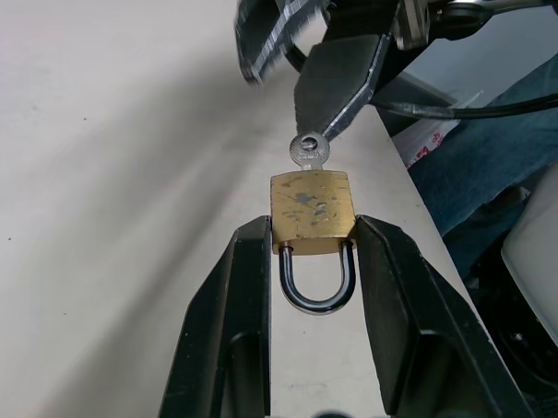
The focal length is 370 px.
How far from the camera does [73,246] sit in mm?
170

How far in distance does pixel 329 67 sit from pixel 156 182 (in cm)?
13.1

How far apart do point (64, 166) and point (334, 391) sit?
18.4 cm

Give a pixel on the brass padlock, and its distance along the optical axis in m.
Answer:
(313, 214), 0.101 m

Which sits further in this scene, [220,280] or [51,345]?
[51,345]

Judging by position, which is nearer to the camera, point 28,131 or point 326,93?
point 326,93

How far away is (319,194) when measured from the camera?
10.4cm

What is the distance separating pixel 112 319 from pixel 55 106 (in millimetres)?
138

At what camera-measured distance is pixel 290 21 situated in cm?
9.4

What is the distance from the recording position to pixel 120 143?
0.220 m

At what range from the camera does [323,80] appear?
12.2 cm

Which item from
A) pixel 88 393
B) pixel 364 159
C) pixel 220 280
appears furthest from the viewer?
pixel 364 159

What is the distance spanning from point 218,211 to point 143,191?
44 mm

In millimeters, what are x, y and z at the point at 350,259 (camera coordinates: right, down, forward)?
(19, 13, 96)

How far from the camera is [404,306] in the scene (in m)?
0.066

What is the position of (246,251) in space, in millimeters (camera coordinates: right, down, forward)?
(-7, 10, 83)

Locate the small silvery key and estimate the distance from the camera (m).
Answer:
(309,150), 0.113 m

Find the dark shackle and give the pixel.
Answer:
(316, 287)

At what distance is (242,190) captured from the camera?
9.45 inches

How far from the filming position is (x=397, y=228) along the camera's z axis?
0.088 m
